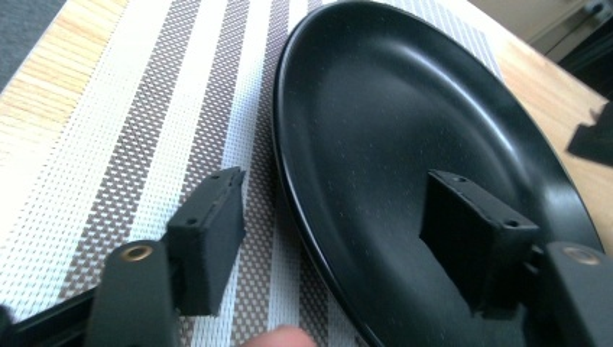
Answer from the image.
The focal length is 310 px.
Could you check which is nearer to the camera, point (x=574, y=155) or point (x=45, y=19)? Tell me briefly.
In the depth comparison of point (x=574, y=155) and point (x=45, y=19), the closer one is point (x=45, y=19).
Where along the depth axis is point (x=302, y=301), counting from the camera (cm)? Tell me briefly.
In this image, the depth of point (x=302, y=301) is roughly 10.7 cm.
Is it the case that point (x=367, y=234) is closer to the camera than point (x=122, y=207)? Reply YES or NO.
NO
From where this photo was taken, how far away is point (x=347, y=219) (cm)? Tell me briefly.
Point (x=347, y=219) appears at a camera distance of 12.3 cm.
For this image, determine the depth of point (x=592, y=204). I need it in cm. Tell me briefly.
Point (x=592, y=204) sits 27.9 cm from the camera.
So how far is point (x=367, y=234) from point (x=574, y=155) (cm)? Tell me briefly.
The actual distance between point (x=367, y=234) and point (x=574, y=155) is close to 20.9 cm.
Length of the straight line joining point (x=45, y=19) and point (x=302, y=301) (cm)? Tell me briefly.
A straight line from point (x=45, y=19) to point (x=302, y=301) would be 13.7 cm long.
